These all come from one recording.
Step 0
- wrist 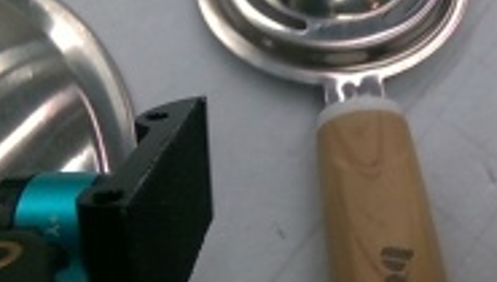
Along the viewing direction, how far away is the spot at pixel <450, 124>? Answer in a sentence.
The spot at pixel <450, 124> appears at a camera distance of 5.6 in.
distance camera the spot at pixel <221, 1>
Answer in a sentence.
The camera's distance to the spot at pixel <221, 1> comes out to 6.1 in.
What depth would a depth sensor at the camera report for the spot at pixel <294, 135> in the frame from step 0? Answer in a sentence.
The range from the camera to the spot at pixel <294, 135> in the frame from step 0 is 5.7 in.
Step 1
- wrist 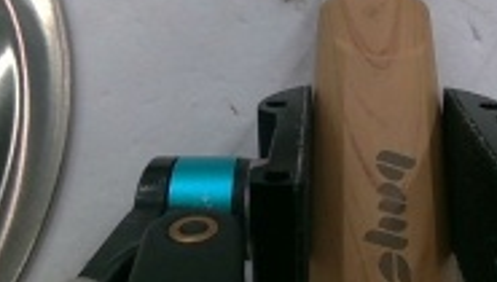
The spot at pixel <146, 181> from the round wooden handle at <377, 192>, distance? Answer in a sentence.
The estimated distance from the round wooden handle at <377, 192> to the spot at pixel <146, 181> is 1.2 in.
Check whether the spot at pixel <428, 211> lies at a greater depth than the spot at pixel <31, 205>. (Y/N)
N
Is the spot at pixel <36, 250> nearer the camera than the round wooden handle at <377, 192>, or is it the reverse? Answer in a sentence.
Comparing the spot at pixel <36, 250> and the round wooden handle at <377, 192>, the smaller distance from the camera belongs to the round wooden handle at <377, 192>.
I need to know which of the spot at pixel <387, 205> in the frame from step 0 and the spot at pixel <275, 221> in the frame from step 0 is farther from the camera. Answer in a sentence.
Comparing the spot at pixel <387, 205> in the frame from step 0 with the spot at pixel <275, 221> in the frame from step 0, the object at greater depth is the spot at pixel <275, 221> in the frame from step 0.
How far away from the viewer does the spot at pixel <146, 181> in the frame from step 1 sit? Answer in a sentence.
The camera is separated from the spot at pixel <146, 181> in the frame from step 1 by 3.2 in.
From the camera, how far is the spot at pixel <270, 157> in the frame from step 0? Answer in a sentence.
The scene depth at the spot at pixel <270, 157> in the frame from step 0 is 5.6 in.
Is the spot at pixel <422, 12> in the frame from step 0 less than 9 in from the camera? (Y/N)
Y
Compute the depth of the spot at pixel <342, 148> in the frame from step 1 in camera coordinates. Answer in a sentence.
The spot at pixel <342, 148> in the frame from step 1 has a depth from the camera of 3.3 in.
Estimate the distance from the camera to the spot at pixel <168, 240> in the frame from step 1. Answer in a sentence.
From the lens, the spot at pixel <168, 240> in the frame from step 1 is about 2.7 in away.
